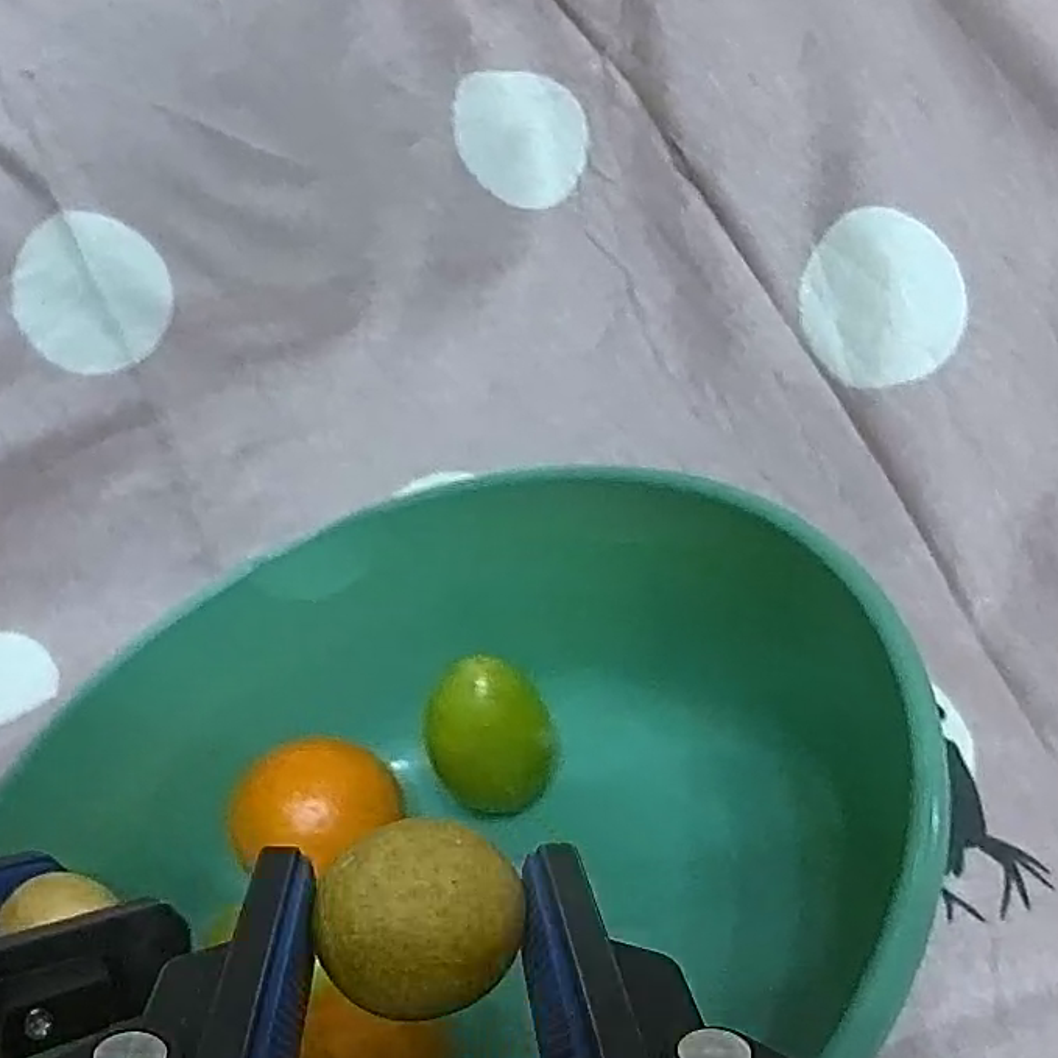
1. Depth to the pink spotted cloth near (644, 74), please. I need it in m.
Its depth is about 0.346 m.
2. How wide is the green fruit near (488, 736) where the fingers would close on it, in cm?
Approximately 3.2 cm.
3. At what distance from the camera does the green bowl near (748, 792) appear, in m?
0.215 m from the camera.
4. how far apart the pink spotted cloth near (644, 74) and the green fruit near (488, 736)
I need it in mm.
Best guess: 291 mm.
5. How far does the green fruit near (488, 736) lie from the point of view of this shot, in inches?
Depth: 9.2 in.
